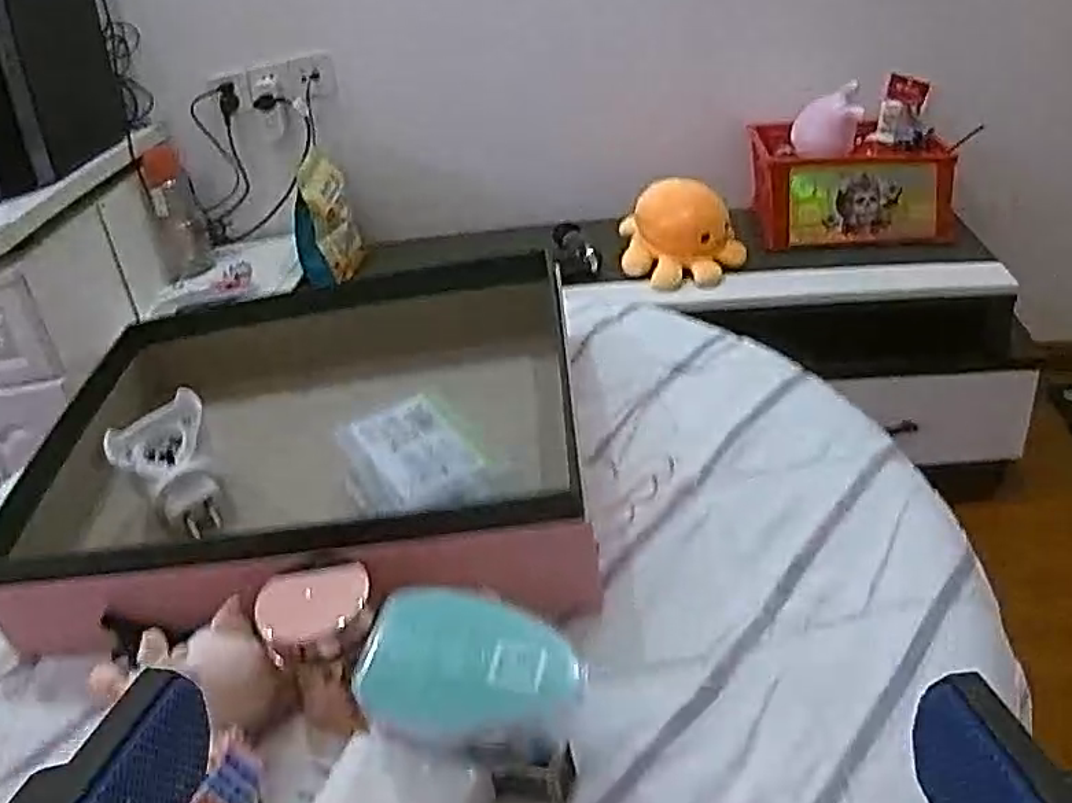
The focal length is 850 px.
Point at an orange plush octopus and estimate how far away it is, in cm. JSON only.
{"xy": [681, 221], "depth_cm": 122.2}
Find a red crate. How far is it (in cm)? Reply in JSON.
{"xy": [880, 191], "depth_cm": 124.6}
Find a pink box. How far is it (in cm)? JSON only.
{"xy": [452, 352], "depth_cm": 51.0}
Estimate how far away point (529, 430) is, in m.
0.436
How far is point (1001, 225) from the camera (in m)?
1.469
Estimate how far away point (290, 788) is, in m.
0.275
